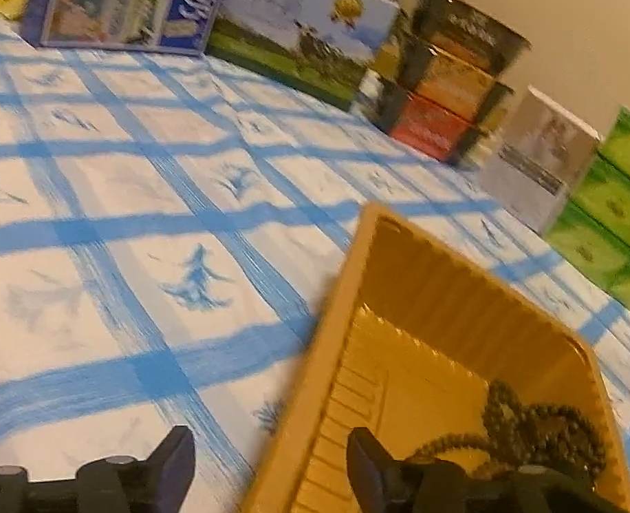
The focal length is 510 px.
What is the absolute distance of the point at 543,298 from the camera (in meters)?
0.551

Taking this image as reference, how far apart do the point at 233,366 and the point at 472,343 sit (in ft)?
0.599

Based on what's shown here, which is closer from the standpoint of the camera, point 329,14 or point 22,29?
point 22,29

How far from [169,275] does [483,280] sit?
0.210 metres

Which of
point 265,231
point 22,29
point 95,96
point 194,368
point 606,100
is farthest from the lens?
point 606,100

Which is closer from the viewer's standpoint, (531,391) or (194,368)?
(194,368)

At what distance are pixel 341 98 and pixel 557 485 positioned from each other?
78.7cm

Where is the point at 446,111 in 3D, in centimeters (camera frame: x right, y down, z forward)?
(21.2, -23.6, 78.5)

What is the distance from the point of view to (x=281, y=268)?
363 mm

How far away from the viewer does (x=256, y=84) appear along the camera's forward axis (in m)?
0.742

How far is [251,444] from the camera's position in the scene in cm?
23.0

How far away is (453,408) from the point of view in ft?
1.043

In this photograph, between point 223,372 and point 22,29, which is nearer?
point 223,372

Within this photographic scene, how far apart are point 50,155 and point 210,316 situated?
0.199m

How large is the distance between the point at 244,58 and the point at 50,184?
21.19 inches

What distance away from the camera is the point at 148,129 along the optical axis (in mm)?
467

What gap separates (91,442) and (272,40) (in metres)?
0.723

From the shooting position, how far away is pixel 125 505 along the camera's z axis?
0.074m

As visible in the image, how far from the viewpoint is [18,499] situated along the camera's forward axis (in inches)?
2.79

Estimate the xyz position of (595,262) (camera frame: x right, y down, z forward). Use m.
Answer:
(0.422, -0.001, 0.688)

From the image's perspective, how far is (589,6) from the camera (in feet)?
3.772

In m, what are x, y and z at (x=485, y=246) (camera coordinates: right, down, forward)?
(0.203, -0.015, 0.588)

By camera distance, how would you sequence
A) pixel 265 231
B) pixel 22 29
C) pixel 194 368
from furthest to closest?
pixel 22 29 → pixel 265 231 → pixel 194 368
